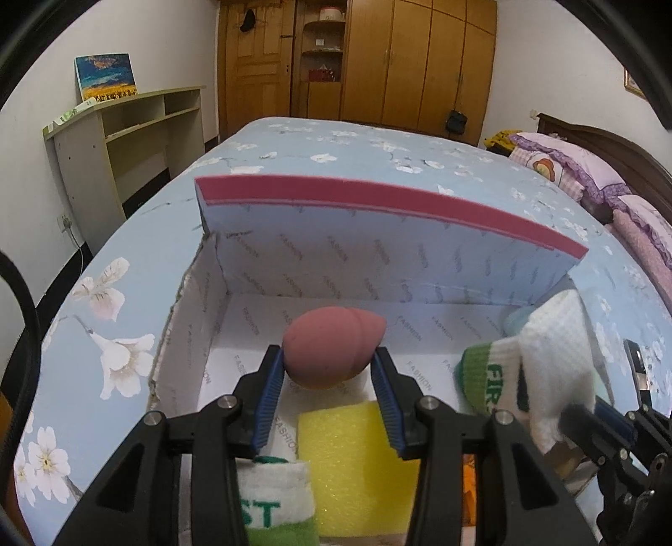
What is the distance between the camera and the pink sponge at (330, 344)? Reply in plain English. Approximately 0.107 metres.
need width of the pink sponge at (330, 344)
Reply in plain English. Best guess: 0.041 metres.
